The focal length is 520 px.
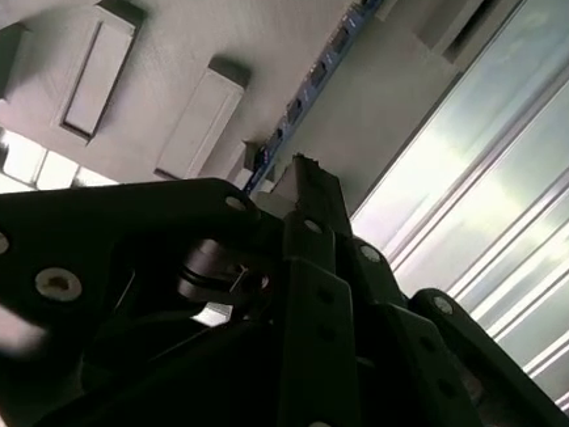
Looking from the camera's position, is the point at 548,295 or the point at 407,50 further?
the point at 548,295

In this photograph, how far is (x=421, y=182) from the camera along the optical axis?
24.9 cm

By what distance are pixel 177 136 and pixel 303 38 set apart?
0.066 meters

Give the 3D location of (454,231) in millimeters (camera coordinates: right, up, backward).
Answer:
(85, -9, -263)

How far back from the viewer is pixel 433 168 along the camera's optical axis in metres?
0.244

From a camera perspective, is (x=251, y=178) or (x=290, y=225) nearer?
(x=290, y=225)

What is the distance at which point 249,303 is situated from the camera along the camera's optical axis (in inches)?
4.53

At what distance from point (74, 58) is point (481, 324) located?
24.9 centimetres

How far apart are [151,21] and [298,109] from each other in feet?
0.221

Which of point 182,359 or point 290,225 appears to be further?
point 290,225

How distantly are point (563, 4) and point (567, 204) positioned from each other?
95 mm

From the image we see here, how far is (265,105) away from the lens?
22.3cm

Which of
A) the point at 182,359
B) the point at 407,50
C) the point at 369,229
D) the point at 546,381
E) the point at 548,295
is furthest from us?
the point at 546,381

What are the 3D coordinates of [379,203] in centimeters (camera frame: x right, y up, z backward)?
(4.6, 0.5, -25.5)

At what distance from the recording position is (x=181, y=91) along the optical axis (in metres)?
0.219

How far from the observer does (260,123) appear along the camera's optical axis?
227mm

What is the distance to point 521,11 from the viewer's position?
0.685 feet

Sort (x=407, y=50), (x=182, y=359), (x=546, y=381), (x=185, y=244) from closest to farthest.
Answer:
(x=182, y=359) < (x=185, y=244) < (x=407, y=50) < (x=546, y=381)

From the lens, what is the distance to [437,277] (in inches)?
10.93

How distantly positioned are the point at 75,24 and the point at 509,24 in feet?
0.568

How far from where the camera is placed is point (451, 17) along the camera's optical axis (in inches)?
7.29

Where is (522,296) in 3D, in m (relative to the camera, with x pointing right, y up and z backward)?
(0.130, -0.045, -0.284)

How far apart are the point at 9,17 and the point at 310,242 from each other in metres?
0.166
